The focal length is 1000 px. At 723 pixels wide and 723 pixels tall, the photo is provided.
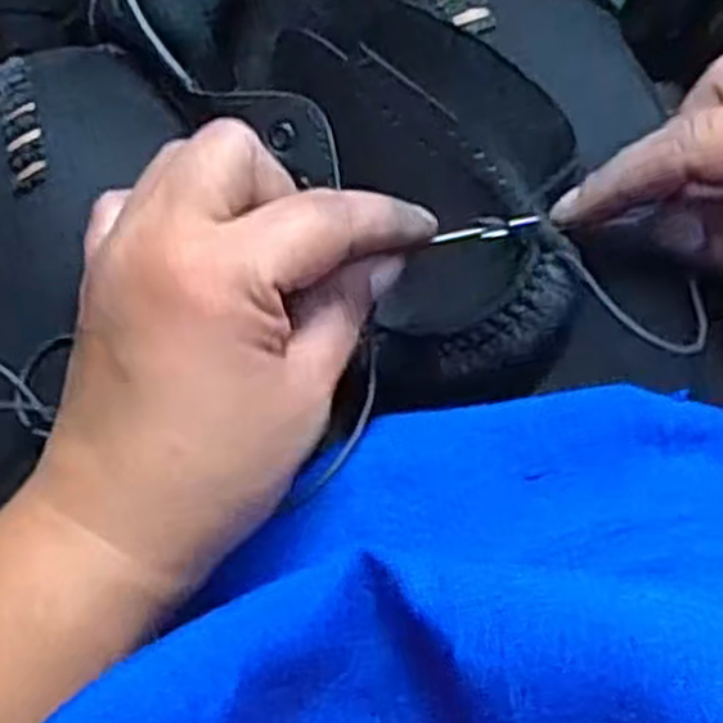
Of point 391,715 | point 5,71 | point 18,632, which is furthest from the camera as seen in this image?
point 5,71

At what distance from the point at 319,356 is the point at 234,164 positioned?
55 mm

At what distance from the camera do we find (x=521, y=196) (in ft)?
1.03

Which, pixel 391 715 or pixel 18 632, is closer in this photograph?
pixel 391 715

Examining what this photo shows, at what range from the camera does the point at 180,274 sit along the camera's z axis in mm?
237

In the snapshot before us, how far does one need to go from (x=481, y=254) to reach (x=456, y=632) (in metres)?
0.19

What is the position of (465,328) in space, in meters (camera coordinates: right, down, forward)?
(0.030, -0.010, 0.309)

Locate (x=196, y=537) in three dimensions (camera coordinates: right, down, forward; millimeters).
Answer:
(-40, 43, 238)

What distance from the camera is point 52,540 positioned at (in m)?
0.24

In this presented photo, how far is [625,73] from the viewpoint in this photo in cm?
35.0

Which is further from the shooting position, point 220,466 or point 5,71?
point 5,71

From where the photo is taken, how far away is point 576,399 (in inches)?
12.07

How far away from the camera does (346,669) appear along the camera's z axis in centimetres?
16.6

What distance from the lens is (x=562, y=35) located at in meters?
0.34

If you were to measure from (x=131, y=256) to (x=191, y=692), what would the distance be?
12.5cm

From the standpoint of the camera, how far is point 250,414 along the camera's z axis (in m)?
0.24

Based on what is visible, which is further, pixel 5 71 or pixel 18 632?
pixel 5 71

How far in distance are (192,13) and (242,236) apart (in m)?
0.20

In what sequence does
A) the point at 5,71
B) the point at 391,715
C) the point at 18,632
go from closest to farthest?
the point at 391,715 → the point at 18,632 → the point at 5,71

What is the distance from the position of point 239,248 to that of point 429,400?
98 mm

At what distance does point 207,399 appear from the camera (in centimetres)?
23.8

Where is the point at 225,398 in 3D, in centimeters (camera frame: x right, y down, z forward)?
(-3.3, 0.9, 24.0)

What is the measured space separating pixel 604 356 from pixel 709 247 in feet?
0.14
